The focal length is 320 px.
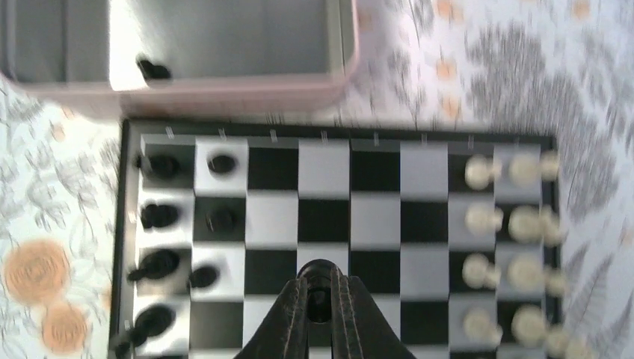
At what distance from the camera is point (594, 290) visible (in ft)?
0.744

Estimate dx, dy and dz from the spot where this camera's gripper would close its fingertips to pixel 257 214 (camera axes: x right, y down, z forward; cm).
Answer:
(-3.9, -1.4, 10.2)

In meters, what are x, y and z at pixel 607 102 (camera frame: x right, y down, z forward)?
(0.216, -0.060, 0.237)

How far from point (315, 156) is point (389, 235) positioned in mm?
68

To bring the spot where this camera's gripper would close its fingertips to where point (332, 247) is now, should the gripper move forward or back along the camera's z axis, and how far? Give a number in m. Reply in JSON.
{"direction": "forward", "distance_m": 0.104}

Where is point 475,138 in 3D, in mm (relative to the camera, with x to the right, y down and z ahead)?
(103, -29, 211)

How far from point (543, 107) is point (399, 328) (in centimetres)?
18.8

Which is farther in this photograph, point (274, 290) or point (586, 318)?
point (586, 318)

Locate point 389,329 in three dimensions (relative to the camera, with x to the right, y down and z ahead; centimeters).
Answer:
(1.4, 2.9, 6.4)

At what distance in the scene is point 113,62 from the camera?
0.684ft

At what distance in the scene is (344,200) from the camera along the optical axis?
202 mm

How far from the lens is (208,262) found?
193 mm

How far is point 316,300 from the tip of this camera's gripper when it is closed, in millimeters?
5

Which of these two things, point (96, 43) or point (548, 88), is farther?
point (548, 88)

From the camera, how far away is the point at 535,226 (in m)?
0.205

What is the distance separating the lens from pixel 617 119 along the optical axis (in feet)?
0.777

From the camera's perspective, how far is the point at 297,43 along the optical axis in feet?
0.719

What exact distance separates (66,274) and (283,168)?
155 mm

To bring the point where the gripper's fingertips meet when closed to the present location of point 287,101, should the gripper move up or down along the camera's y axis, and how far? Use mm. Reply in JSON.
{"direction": "up", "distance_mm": 81}

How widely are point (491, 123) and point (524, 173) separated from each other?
43mm

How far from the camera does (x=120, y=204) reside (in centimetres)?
19.2

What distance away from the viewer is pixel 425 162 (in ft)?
0.679

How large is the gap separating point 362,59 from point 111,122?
17.5cm

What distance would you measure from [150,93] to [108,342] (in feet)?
0.518
